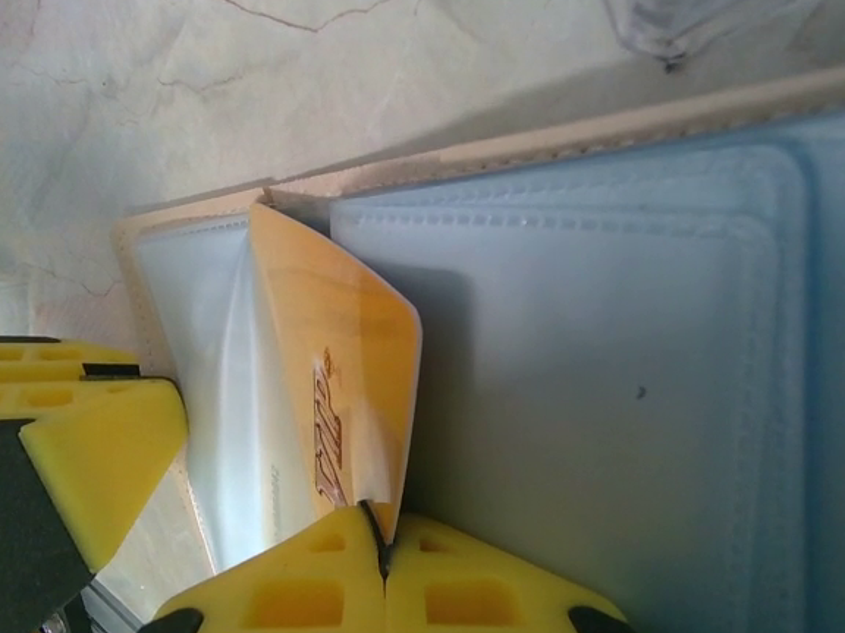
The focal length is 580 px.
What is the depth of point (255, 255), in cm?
10.6
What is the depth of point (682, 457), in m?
0.062
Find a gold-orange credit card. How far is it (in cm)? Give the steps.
Location: (346, 327)
Edges: (321, 235), (395, 526)
Size in the image = sqrt((395 - 321)^2 + (526 - 235)^2) = 300 px
Actual size ≈ 4.5 cm
Distance from the camera = focal length * actual size / size in the image = 580 * 4.5 / 300 = 8.7 cm
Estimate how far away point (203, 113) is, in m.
0.110
